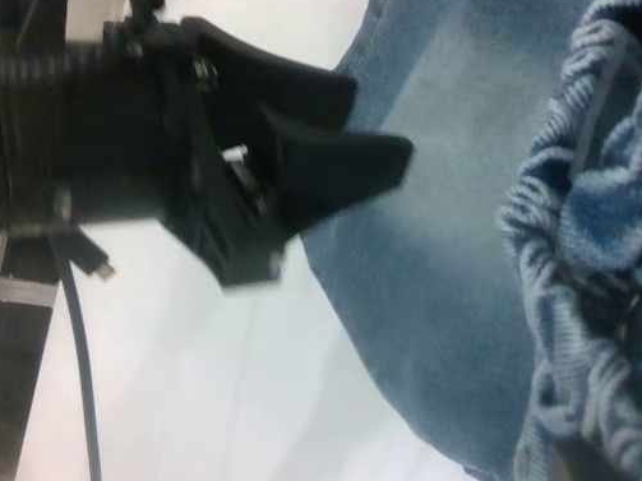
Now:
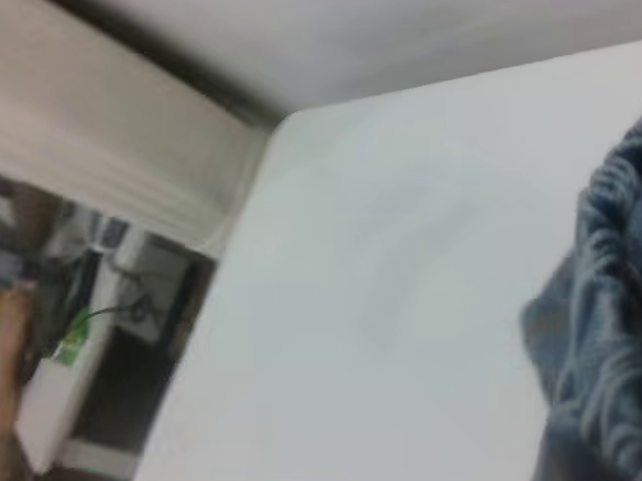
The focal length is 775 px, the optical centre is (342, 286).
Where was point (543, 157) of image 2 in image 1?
[309, 40]
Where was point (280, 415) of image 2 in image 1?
[157, 239]
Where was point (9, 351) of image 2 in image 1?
out of view
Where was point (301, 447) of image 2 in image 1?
[173, 261]
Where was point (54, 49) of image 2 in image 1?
out of view
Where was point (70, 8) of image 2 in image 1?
out of view
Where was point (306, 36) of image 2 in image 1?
out of view
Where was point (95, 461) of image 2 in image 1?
[26, 295]
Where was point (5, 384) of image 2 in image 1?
out of view
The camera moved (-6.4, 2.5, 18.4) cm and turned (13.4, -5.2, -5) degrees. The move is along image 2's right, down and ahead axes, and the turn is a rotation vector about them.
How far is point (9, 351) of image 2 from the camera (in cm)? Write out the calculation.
Match in image 1: out of view, so can't triangulate
Estimated depth ≈ 209.3 cm
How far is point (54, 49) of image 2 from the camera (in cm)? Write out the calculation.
Match in image 1: out of view, so can't triangulate
Estimated depth ≈ 70.6 cm
